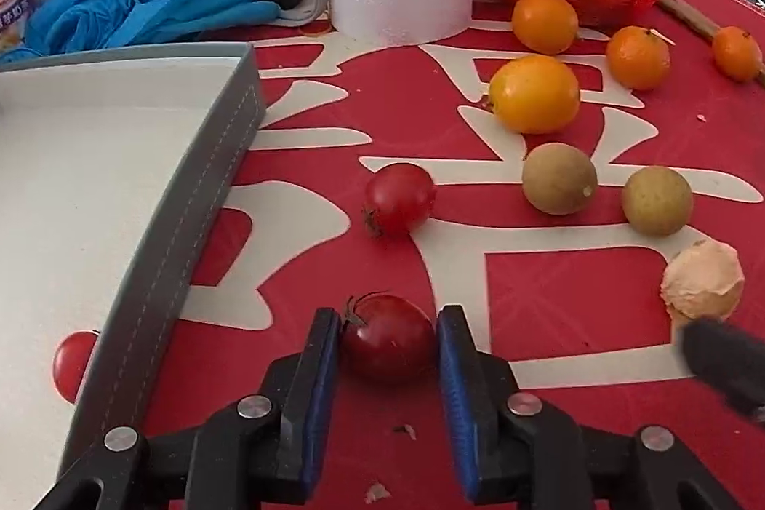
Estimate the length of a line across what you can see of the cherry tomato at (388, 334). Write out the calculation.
Real span ≈ 2.5 cm
Opposite edges: (388, 293), (388, 385)
Span in the image = 385 - 293 = 92 px
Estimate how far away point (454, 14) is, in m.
0.222
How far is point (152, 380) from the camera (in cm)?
11.6
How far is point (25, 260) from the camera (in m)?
0.141
